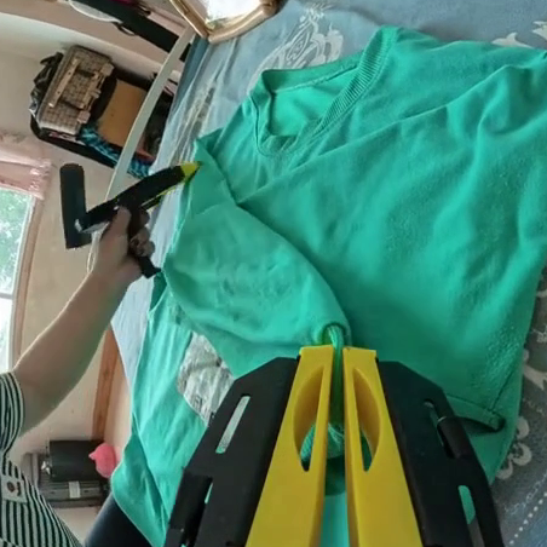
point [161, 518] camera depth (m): 0.5
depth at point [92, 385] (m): 3.8
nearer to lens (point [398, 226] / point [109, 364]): point [398, 226]
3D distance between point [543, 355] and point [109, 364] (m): 4.4
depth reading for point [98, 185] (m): 3.3
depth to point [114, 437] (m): 3.6
